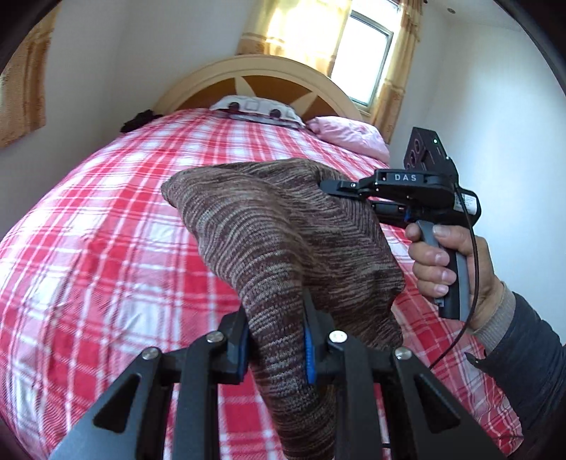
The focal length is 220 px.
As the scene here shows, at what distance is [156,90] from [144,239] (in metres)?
1.783

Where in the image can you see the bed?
(88, 230)

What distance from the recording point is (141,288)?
0.230 metres

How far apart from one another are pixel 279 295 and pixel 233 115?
1.441 meters

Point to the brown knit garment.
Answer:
(283, 233)

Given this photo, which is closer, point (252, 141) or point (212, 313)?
point (212, 313)

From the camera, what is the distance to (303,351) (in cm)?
8.5

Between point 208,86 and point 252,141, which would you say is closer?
point 252,141

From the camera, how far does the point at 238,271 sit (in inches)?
4.21

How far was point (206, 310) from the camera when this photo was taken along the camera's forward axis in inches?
9.28

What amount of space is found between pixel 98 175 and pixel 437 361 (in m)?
0.806

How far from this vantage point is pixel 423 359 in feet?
0.726

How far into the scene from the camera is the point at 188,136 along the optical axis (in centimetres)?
76.6

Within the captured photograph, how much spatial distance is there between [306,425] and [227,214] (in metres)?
0.124

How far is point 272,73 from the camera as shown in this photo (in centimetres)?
132.1

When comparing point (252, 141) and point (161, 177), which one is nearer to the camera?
point (161, 177)

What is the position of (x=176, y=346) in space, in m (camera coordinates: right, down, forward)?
(-0.105, 0.110, 0.191)

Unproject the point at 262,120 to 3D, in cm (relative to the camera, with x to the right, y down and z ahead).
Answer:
(-9.1, -79.4, 126.6)

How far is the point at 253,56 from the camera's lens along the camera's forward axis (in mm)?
1209
